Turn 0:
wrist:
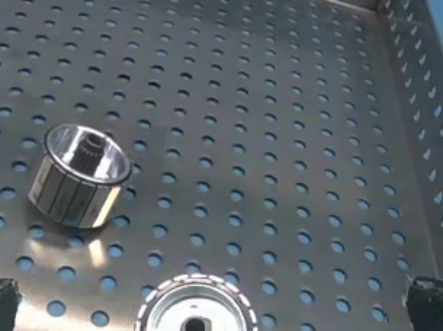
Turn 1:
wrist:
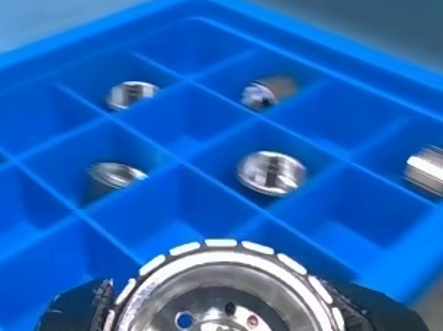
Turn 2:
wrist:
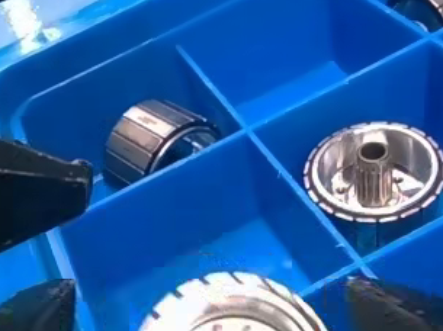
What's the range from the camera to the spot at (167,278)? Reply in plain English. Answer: By my estimate, the spot at (167,278) is 17.4 cm from the camera.
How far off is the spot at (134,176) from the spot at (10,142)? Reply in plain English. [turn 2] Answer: The direct distance between the spot at (10,142) and the spot at (134,176) works out to 10.1 cm.
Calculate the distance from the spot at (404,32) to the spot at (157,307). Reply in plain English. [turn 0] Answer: The vector from the spot at (404,32) to the spot at (157,307) has a length of 27.3 cm.
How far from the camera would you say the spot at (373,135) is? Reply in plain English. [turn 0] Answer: Relative to the camera, the spot at (373,135) sits at a depth of 33.8 cm.
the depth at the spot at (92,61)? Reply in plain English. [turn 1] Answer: Relative to the camera, the spot at (92,61) sits at a depth of 34.3 cm.
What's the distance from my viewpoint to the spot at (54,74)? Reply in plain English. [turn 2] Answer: The camera sees the spot at (54,74) at a depth of 17.6 cm.
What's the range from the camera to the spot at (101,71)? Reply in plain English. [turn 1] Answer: Measured from the camera, the spot at (101,71) is 35.0 cm away.
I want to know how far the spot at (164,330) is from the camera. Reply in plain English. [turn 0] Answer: From where the picture was taken, the spot at (164,330) is about 19.8 cm away.
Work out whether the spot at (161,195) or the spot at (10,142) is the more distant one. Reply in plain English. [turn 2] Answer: In terms of distance to the camera, between the spot at (161,195) and the spot at (10,142) the larger belongs to the spot at (161,195).
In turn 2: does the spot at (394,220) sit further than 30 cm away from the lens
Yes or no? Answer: No
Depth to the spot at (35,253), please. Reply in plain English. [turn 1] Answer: By my estimate, the spot at (35,253) is 23.3 cm from the camera.
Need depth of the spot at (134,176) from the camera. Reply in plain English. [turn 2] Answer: Relative to the camera, the spot at (134,176) sits at a depth of 17.5 cm.
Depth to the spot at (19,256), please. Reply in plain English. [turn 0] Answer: The camera sees the spot at (19,256) at a depth of 21.0 cm.
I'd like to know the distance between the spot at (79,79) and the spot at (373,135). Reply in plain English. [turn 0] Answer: The Euclidean distance from the spot at (79,79) to the spot at (373,135) measures 16.6 cm.
